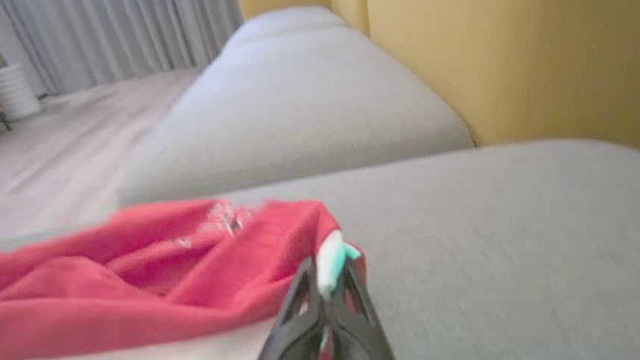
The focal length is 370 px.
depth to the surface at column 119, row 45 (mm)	3423
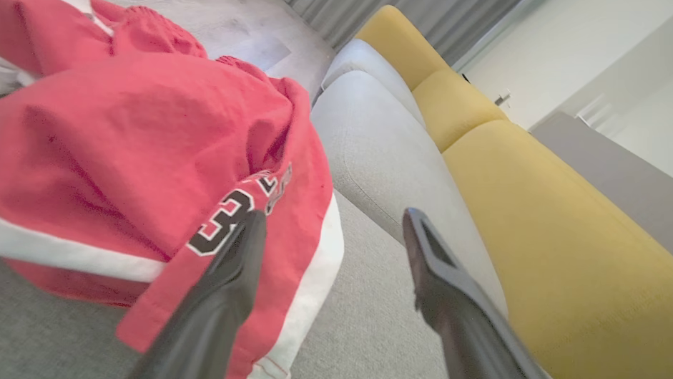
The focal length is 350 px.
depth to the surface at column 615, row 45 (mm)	1753
